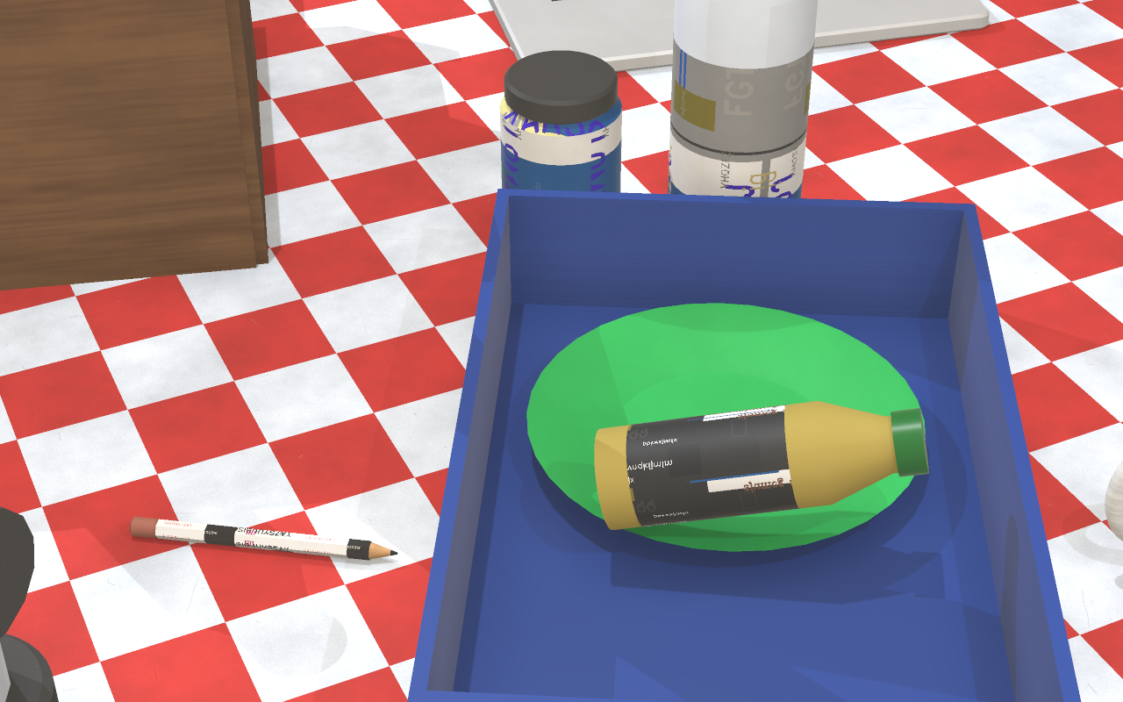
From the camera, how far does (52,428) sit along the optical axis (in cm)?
97.9

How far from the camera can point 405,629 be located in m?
0.86

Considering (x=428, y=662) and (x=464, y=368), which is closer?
(x=428, y=662)

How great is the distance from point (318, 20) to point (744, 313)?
487 millimetres

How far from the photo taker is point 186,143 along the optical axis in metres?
1.04

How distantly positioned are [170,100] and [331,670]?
1.170 ft

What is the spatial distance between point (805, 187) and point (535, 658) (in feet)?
1.45

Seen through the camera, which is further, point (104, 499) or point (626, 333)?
point (626, 333)

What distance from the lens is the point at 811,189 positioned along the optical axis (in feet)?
3.83

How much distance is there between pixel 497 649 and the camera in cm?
84.5

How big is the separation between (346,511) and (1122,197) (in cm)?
54.1

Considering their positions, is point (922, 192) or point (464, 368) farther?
point (922, 192)

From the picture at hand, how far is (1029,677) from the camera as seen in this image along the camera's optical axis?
789 millimetres

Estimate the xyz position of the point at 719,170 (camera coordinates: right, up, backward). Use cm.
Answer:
(8.6, 9.8, -101.9)

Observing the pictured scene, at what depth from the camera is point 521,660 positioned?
2.754 feet

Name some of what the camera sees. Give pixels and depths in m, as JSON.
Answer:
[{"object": "jar", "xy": [561, 124], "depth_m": 1.051}]

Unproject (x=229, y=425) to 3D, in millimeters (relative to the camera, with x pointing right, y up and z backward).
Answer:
(-174, -39, -981)

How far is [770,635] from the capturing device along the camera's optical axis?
2.794 feet
